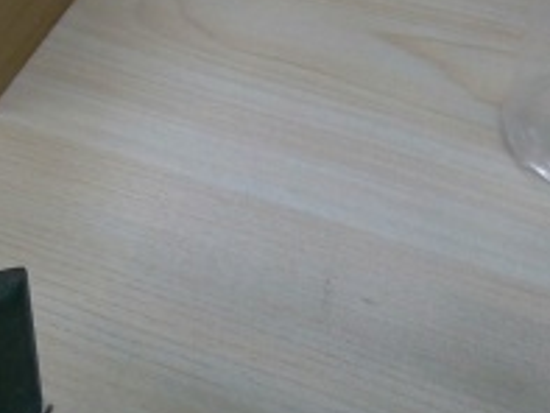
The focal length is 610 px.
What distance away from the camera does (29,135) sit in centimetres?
17.2

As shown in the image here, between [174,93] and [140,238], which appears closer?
[140,238]

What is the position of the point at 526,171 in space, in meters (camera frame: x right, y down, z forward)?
(0.065, -0.009, 0.158)

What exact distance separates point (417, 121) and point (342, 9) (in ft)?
0.165

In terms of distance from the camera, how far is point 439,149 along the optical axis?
0.165m

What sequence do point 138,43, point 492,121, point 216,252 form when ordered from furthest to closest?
point 138,43 → point 492,121 → point 216,252

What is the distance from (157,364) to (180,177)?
0.170 ft

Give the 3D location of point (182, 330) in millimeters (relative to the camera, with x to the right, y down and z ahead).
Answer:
(-21, 29, 138)

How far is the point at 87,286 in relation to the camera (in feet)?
0.477

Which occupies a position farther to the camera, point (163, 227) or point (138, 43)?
point (138, 43)

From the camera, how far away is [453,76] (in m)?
0.180

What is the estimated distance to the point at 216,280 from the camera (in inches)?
5.70

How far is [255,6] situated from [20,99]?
0.256ft

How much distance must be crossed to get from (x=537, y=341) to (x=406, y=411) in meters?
0.034

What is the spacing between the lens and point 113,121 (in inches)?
6.85

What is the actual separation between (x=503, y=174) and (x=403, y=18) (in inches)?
2.52

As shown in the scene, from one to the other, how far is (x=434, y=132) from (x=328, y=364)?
73 millimetres

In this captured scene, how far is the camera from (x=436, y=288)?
0.142 m

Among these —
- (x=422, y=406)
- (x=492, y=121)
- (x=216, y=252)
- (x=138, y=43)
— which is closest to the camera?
(x=422, y=406)

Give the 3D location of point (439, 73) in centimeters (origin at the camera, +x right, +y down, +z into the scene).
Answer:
(4.8, -3.8, 18.1)

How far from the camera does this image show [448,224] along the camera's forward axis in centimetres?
15.2

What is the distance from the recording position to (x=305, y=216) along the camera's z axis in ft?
0.507

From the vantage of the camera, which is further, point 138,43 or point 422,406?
point 138,43
